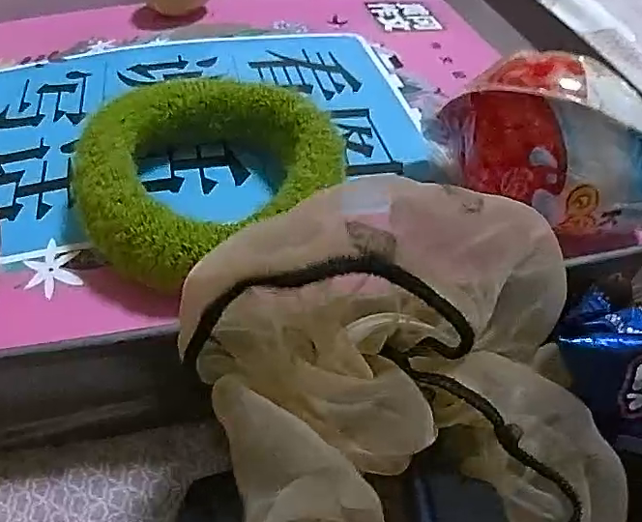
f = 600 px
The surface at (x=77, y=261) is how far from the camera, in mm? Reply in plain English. Maybe 149 mm.
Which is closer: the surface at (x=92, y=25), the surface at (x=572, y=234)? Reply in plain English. The nearer one is the surface at (x=572, y=234).
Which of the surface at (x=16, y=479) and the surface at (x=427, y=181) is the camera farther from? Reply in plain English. The surface at (x=427, y=181) lies farther out.
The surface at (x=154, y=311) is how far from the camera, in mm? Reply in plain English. Roughly 141 mm from the viewpoint.
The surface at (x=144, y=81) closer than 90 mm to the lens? nope
